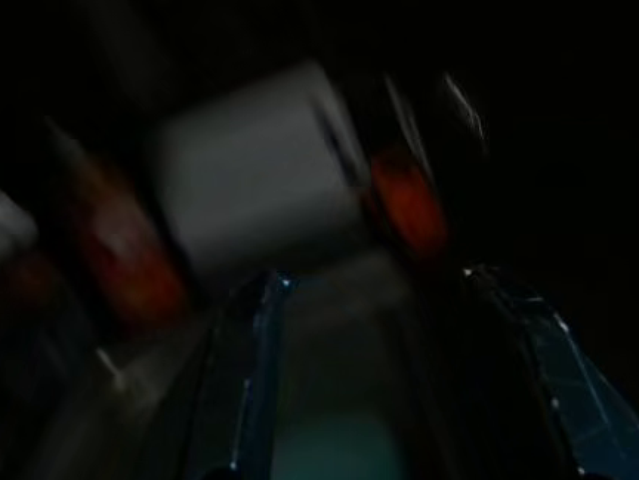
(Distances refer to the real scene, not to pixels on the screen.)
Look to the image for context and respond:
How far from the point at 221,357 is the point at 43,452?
0.632 meters

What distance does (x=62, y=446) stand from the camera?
25.02 inches

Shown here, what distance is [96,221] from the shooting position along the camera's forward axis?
725 millimetres

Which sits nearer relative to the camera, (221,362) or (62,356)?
(221,362)

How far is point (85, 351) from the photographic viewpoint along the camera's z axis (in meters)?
0.743

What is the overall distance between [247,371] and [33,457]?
2.091 ft

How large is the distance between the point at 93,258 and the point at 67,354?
11.5 cm

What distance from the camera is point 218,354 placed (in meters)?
0.085

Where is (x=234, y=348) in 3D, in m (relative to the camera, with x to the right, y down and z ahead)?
(-0.012, 0.015, 0.086)

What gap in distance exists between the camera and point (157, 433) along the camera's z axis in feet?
0.252

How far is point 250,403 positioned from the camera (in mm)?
78

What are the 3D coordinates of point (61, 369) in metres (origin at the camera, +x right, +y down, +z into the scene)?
(-0.293, 0.147, 0.698)

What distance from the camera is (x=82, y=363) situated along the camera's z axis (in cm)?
73.2

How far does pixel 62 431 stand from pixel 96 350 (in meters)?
0.115

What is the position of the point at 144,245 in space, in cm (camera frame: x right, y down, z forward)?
(-21.7, 0.6, 75.4)

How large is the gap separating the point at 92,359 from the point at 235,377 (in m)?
0.720

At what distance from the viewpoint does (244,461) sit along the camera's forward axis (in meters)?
0.072

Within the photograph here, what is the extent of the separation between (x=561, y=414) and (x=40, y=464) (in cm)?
64.7

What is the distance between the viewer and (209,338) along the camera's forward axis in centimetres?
9.1
